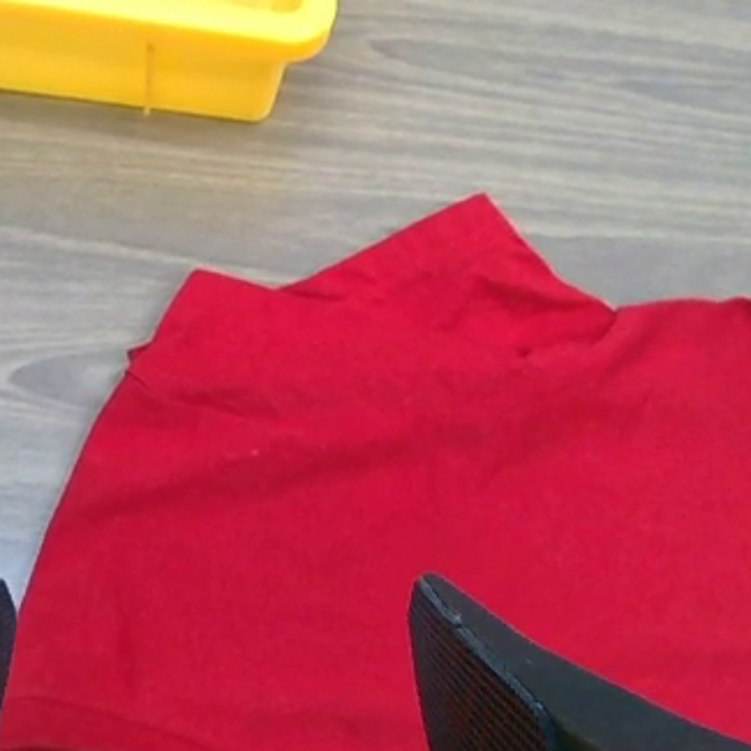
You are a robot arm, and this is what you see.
Prompt: Would the gripper be moving toward the red t-shirt at x=696, y=495 if it shifted to the right?
Response: yes

Prompt: Keeping the yellow tray at x=183, y=15 where it is, which way must the red t-shirt at x=696, y=495 be moved to reach it, right or left?
Response: left

Prompt: In the picture, does the path from the yellow tray at x=183, y=15 to the red t-shirt at x=696, y=495 go down or up?
Response: down

